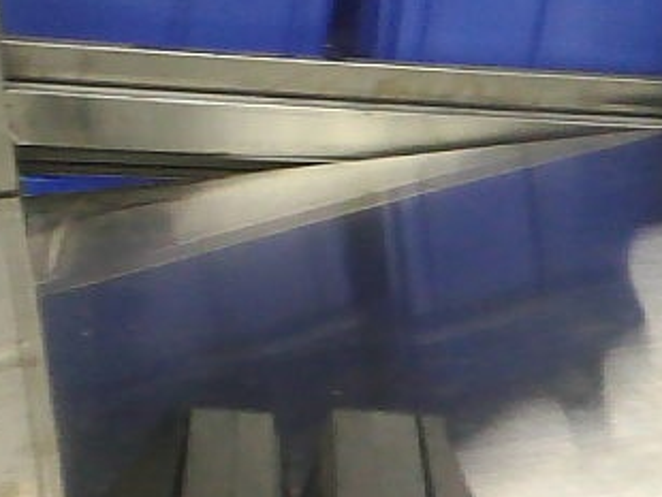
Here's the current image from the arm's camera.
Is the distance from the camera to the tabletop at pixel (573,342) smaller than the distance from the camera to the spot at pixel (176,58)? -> Yes.
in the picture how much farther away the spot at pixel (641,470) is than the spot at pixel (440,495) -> 11.7 inches.
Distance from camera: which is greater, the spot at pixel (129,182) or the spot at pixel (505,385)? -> The spot at pixel (129,182).
